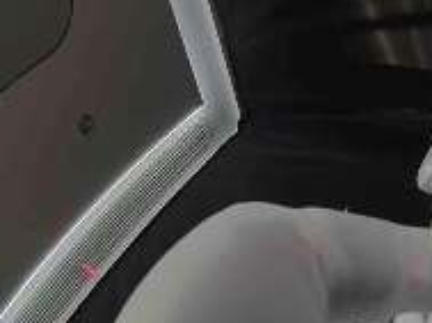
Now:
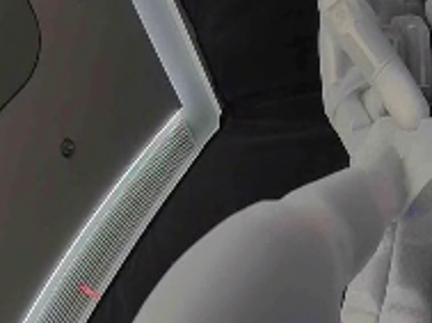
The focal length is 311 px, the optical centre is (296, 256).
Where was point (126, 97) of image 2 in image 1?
[150, 85]
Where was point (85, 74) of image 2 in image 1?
[112, 54]
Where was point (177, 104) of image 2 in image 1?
[198, 101]
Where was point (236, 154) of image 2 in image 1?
[251, 162]
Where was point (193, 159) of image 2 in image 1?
[207, 158]
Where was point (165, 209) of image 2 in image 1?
[175, 203]
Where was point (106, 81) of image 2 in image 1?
[131, 65]
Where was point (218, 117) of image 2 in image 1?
[236, 121]
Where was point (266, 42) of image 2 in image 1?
[293, 57]
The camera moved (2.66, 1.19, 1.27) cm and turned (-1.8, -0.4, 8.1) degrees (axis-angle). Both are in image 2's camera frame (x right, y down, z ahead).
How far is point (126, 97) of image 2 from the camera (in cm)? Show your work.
In image 1: (150, 85)
Lens distortion: too large to triangulate
Depth by eye ≈ 121.7 cm
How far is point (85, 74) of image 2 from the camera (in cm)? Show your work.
In image 1: (112, 54)
Lens distortion: too large to triangulate
Depth by eye ≈ 103.5 cm
